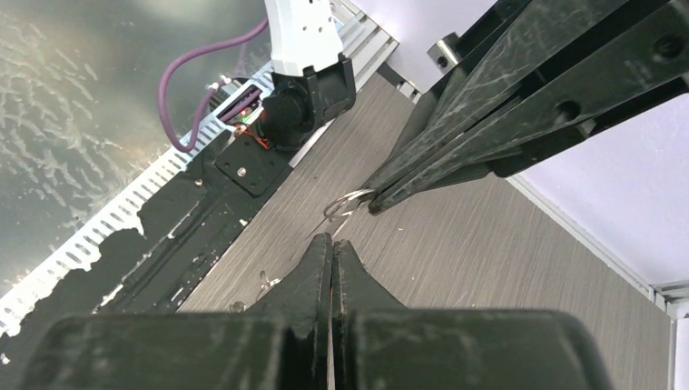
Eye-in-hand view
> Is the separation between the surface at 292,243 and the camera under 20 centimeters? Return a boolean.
false
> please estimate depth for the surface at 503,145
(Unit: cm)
roughly 14.9 centimeters
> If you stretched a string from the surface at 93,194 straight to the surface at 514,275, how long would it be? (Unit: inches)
roughly 22.8 inches
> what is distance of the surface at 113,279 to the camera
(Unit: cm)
roughly 38.9 centimeters
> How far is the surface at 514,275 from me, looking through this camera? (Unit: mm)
roughly 608 millimeters
